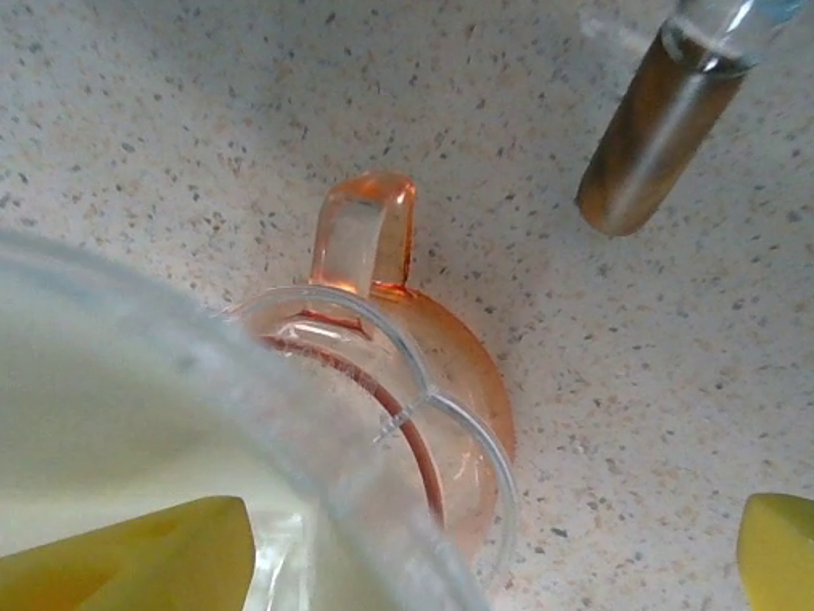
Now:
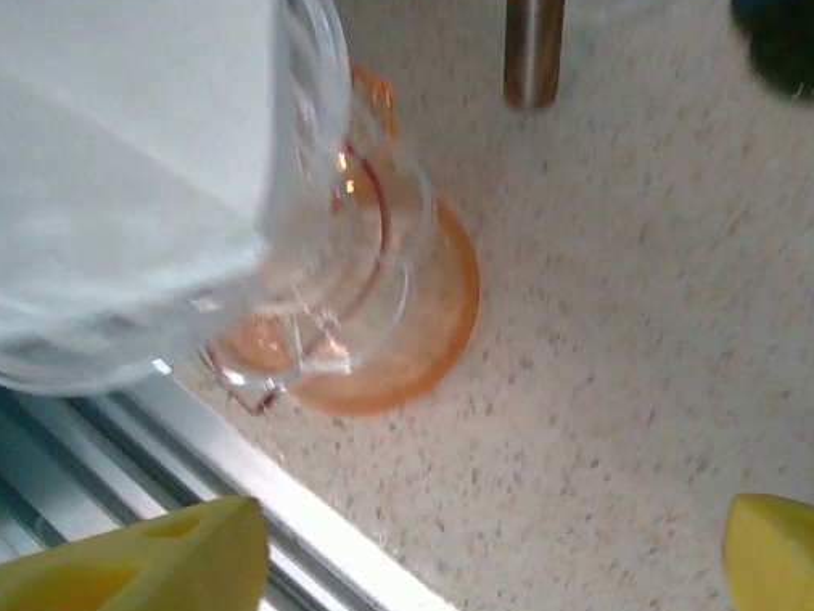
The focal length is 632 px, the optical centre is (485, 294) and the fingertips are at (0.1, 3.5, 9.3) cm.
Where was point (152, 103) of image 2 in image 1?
out of view
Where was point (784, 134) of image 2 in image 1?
out of view
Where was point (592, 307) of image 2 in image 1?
[648, 466]
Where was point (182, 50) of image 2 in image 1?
out of view
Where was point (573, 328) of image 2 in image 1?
[622, 491]
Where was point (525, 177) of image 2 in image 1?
[576, 281]
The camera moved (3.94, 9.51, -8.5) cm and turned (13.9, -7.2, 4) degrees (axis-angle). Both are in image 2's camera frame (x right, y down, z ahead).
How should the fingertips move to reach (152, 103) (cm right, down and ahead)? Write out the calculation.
In image 1: out of view, so can't triangulate
Depth ~ 10.0 cm
Right of the camera = (x - centre x) * depth / focal length = (152 - 485) * 10.0 / 632 = -5.3 cm
Down from the camera = (y - centre y) * depth / focal length = (103 - 294) * 10.0 / 632 = -3.0 cm
Offset = (right, down, depth) - fingertips = (-5.3, -3.0, 10.0) - (0.1, 3.5, 9.3) = (-5.4, -6.5, 0.7) cm
Would the fingertips close on that exact spot? no
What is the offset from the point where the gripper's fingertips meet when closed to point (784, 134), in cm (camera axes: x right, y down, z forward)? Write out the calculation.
In image 1: out of view, so can't triangulate
Depth ~ 26.9 cm
Right of the camera ~ 12.9 cm
Down from the camera ~ -6.9 cm
Offset = (right, down, depth) - fingertips = (12.9, -6.9, 26.9) - (0.1, 3.5, 9.3) = (12.8, -10.4, 17.6) cm
Would the fingertips close on that exact spot? no
